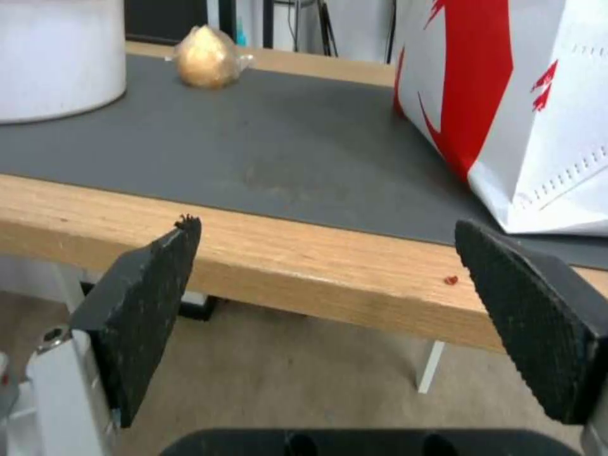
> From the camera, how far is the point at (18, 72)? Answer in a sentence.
Relative to the camera, the point at (18, 72) sits at a depth of 29.6cm.
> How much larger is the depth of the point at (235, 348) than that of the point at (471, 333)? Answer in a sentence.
The point at (235, 348) sits deeper in the scene than the point at (471, 333), by 92.4cm.
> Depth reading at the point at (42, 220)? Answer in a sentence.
The point at (42, 220) appears at a camera distance of 23.8cm.
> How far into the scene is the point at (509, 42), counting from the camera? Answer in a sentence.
From the lens, the point at (509, 42) is about 21.5cm away.
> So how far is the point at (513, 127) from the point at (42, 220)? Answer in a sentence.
A string stretched from the point at (513, 127) to the point at (42, 220) would measure 36.4cm.
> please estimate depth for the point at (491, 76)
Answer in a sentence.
The depth of the point at (491, 76) is 23.3cm.
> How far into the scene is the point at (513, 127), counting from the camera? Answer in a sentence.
From the lens, the point at (513, 127) is about 22.7cm away.
